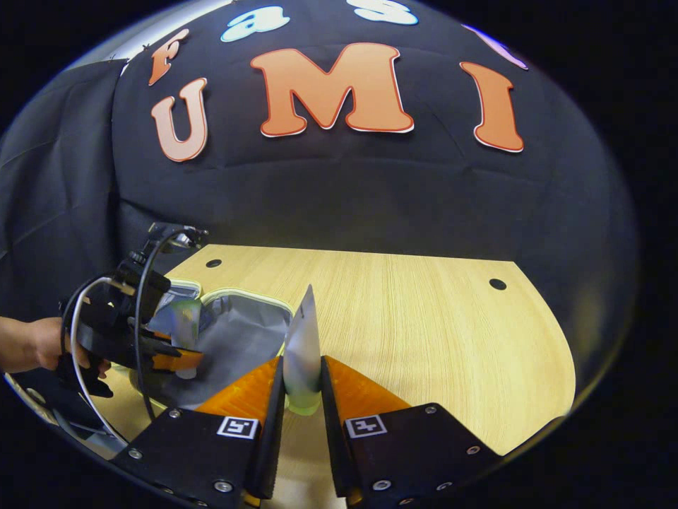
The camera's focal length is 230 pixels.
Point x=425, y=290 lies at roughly 509 mm from the camera.
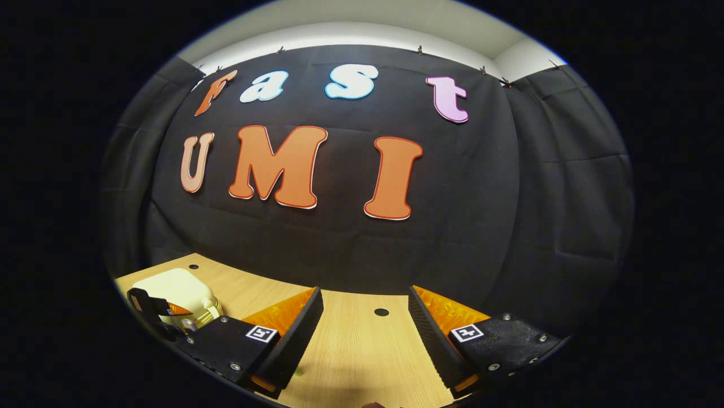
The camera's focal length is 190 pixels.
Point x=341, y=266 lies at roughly 621 mm from the camera.
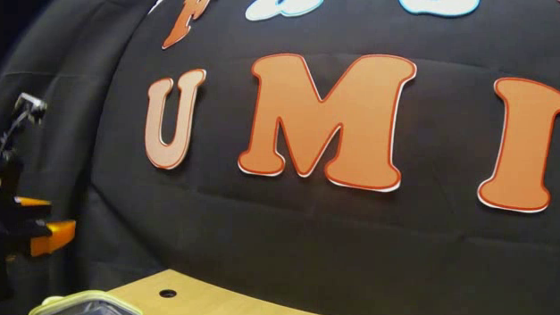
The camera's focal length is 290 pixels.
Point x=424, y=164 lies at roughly 481 mm from the camera.
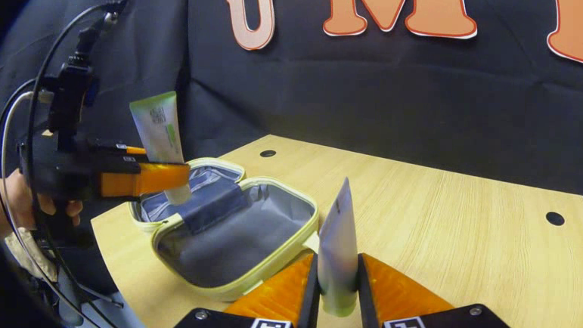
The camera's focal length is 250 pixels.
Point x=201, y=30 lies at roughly 846 mm from the camera.
